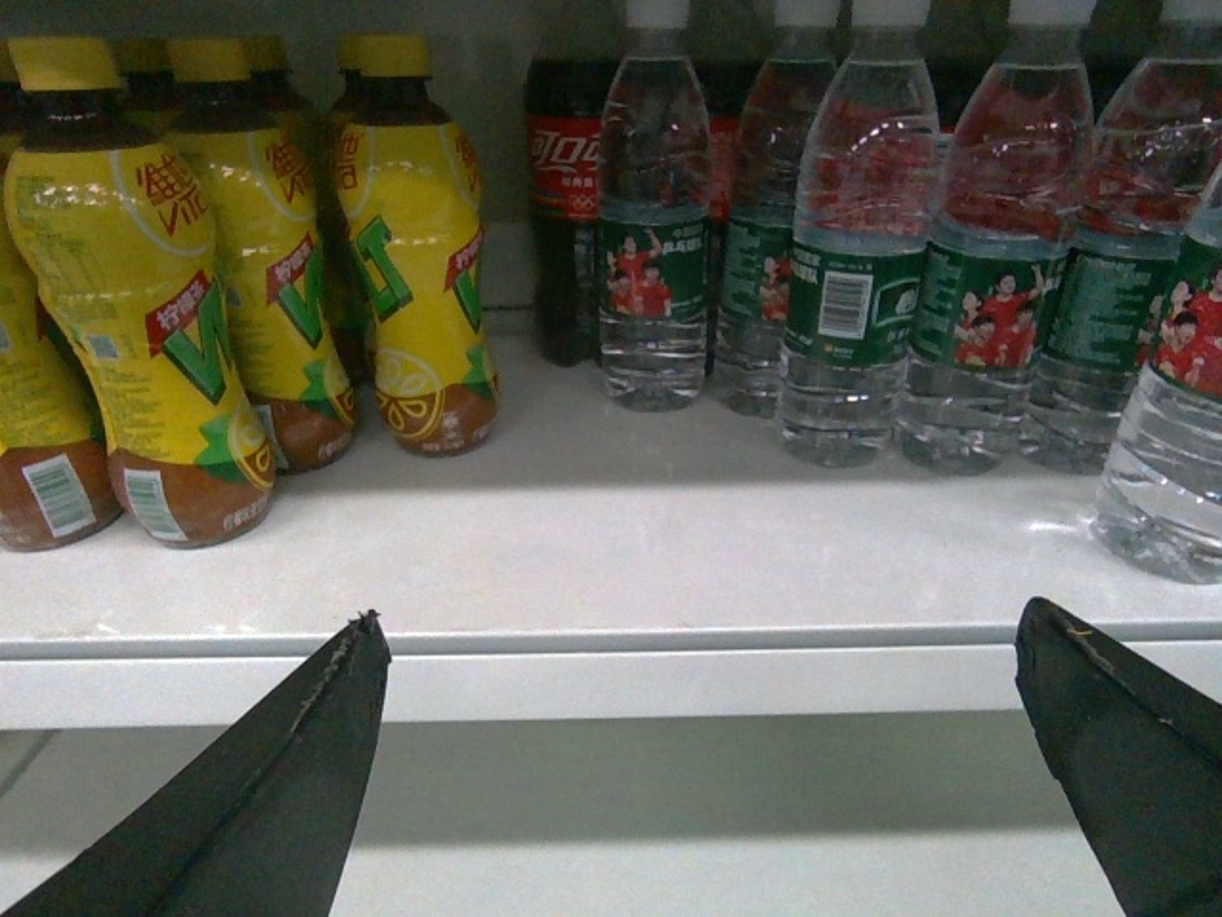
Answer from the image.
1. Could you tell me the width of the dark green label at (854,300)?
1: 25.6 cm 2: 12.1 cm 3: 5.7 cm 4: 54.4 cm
3
